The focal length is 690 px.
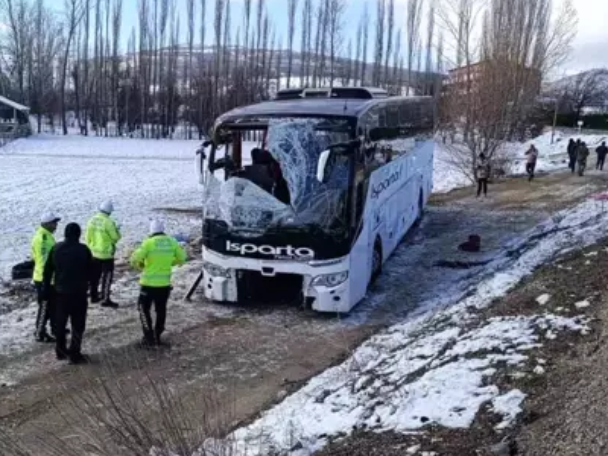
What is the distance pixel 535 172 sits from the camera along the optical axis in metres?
35.4

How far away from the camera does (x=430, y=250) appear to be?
1700cm

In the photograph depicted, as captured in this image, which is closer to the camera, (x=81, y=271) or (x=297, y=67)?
(x=81, y=271)

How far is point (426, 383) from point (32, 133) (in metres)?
59.1

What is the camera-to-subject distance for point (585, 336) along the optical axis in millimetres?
7175

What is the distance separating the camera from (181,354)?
30.0 ft

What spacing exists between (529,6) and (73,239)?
142 ft

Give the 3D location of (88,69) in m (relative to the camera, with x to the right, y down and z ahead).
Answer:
(-23.02, -17.05, 71.82)

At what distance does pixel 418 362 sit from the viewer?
25.0 feet

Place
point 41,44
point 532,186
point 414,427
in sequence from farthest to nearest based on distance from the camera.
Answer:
point 41,44, point 532,186, point 414,427

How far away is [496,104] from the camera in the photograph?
98.5ft

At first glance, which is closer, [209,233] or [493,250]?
[209,233]

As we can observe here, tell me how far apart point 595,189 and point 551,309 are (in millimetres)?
20072

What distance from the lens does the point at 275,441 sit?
228 inches

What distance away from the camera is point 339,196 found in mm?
11044

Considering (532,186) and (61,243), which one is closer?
(61,243)

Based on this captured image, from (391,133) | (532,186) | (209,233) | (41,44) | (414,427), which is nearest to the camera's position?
(414,427)

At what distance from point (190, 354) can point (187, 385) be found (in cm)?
107

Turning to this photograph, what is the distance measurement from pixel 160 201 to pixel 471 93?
1530cm

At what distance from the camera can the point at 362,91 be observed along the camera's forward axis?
14640 millimetres

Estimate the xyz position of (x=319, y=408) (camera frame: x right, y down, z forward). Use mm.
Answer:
(152, 1791, 6917)

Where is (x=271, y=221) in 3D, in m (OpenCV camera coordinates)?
(-0.53, -0.11, 11.04)

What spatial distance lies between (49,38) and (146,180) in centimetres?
5079
